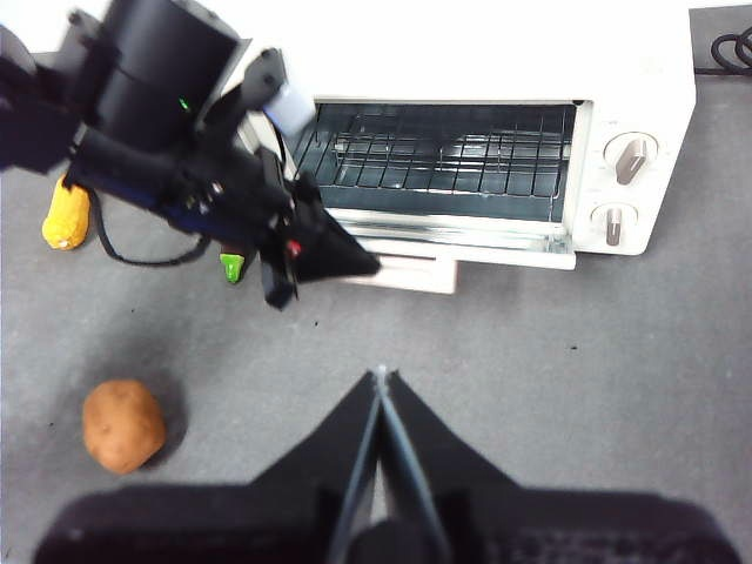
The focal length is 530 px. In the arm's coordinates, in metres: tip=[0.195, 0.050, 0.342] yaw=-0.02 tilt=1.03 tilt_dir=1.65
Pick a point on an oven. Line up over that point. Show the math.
Oven: pixel (494, 48)
Where the gripper would land: below the picture
Error right in the picture ≈ 0.065 m
Error up in the picture ≈ 0.342 m
Picture right, in the arm's axes = (cos(yaw), sin(yaw)) = (cos(-0.02), sin(-0.02)) = (1.000, -0.020)
Picture up, in the arm's axes = (-sin(yaw), cos(yaw)) = (0.020, 1.000)
Move = error right × picture right + error up × picture up = 0.065 × (1.000, -0.020) + 0.342 × (0.020, 1.000) = (0.072, 0.341) m
Goal = tip + move = (0.195, 0.050) + (0.072, 0.341) = (0.267, 0.391) m
Length of the move = √(0.072² + 0.341²) = 0.349 m
Lined up before moving (within 0.02 m)? 0.349 ≥ 0.02, so no
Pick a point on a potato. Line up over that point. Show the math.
Potato: pixel (123, 423)
Where the gripper would land: below the picture
Error right in the picture ≈ -0.264 m
Error up in the picture ≈ 0.124 m
Picture right, in the arm's axes = (cos(yaw), sin(yaw)) = (cos(-0.02), sin(-0.02)) = (1.000, -0.020)
Picture up, in the arm's axes = (-sin(yaw), cos(yaw)) = (0.020, 1.000)
Move = error right × picture right + error up × picture up = -0.264 × (1.000, -0.020) + 0.124 × (0.020, 1.000) = (-0.262, 0.129) m
Goal = tip + move = (0.195, 0.050) + (-0.262, 0.129) = (-0.067, 0.179) m
Length of the move = √((-0.262)² + 0.129²) = 0.292 m
Lined up before moving (within 0.02 m)? 0.292 ≥ 0.02, so no
